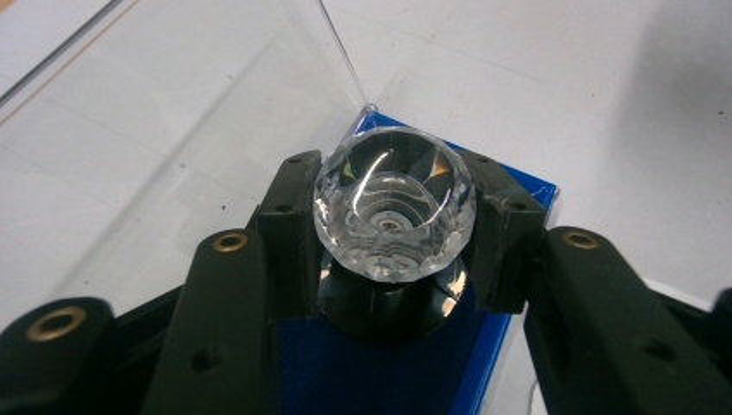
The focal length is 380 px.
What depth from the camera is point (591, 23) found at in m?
0.202

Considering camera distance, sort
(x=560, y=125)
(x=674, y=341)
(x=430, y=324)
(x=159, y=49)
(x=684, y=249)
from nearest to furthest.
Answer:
(x=674, y=341)
(x=430, y=324)
(x=684, y=249)
(x=560, y=125)
(x=159, y=49)

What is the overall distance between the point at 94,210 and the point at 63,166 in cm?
3.0

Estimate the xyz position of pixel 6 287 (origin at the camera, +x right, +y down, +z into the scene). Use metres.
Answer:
(-0.142, 0.032, 0.147)

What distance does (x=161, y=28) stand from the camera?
0.204 meters

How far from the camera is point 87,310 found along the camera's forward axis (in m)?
0.060

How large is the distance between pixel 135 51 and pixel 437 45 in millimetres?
160

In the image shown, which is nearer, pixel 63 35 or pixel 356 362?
pixel 356 362

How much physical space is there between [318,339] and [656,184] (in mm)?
158

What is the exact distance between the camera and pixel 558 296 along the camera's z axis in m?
0.068

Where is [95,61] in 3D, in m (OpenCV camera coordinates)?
(-0.142, -0.077, 0.195)

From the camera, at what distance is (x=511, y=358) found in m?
0.135

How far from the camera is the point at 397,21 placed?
8.05 inches

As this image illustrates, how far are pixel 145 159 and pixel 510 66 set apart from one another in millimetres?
182

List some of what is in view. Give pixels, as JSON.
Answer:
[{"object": "stamp", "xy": [392, 208]}]

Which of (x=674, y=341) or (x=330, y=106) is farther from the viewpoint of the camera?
(x=330, y=106)

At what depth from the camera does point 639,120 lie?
0.176 meters

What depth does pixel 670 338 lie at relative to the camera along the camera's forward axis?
5.3cm
